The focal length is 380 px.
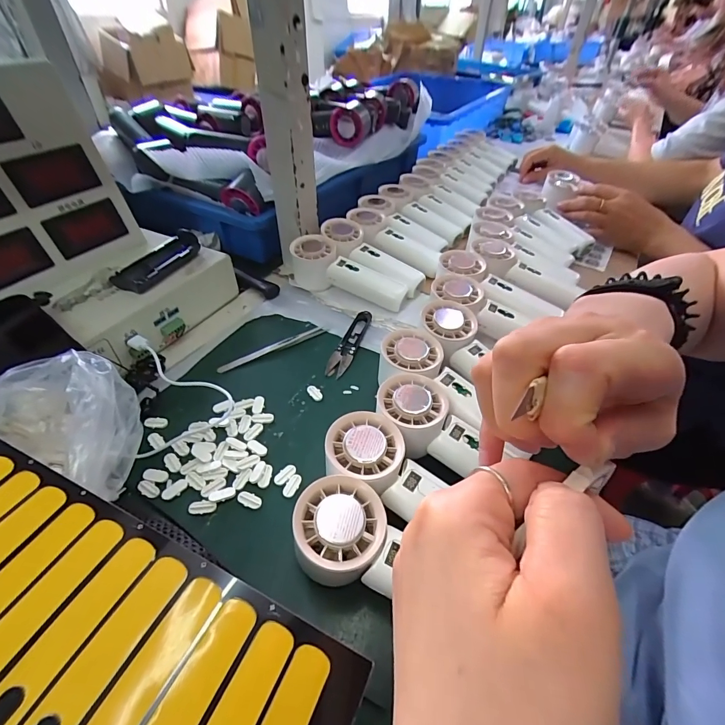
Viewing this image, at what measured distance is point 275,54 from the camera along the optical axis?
0.377 metres

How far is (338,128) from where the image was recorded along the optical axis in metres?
0.634

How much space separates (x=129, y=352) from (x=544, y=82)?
2.287m

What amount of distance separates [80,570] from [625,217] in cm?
74.3

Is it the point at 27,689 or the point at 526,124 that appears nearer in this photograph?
the point at 27,689

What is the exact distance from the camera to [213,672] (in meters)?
0.159

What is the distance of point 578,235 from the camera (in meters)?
0.576

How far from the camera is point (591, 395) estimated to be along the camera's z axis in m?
0.121

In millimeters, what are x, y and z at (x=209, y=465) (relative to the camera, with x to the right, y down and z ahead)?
(-127, 86, 316)

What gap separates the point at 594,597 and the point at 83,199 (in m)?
0.540

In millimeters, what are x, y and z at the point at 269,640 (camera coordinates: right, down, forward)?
(-42, 125, 170)

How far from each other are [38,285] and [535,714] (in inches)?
20.09

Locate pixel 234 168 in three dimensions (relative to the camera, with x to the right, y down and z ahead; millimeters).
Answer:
(-174, -263, 514)

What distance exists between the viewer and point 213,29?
2.129 m

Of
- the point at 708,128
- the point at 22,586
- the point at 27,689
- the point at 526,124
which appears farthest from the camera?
the point at 526,124

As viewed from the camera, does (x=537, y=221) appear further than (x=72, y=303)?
Yes

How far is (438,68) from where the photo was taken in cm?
140.7

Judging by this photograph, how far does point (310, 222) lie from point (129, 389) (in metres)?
0.319

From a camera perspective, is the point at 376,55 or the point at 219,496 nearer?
the point at 219,496

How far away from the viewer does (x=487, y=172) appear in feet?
2.556

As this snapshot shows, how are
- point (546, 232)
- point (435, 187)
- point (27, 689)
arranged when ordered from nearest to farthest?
point (27, 689) < point (546, 232) < point (435, 187)

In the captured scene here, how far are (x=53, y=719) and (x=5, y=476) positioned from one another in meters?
0.122

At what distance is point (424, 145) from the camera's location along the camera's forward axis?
0.830 metres
